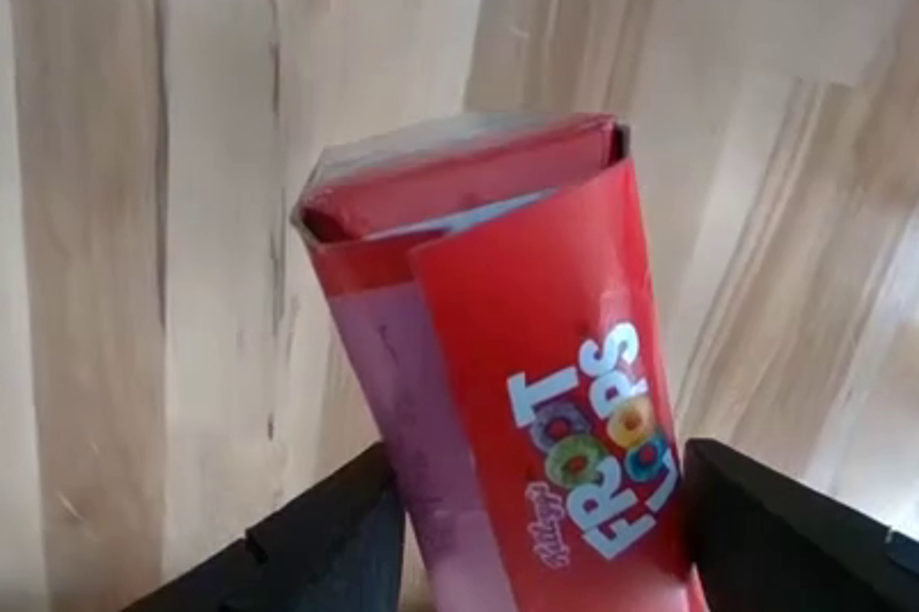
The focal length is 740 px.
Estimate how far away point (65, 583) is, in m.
0.296
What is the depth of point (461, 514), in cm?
9.5
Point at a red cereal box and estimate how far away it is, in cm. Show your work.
Pixel: (466, 216)
Opposite edges: (379, 425), (664, 374)
Size in pixels = sqrt((664 - 379)^2 + (425 - 374)^2) = 290 px
Real size: about 3.6 cm
Distance from the camera = focal length * real size / size in pixels = 740 * 3.6 / 290 = 9.2 cm
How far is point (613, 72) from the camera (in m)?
0.235
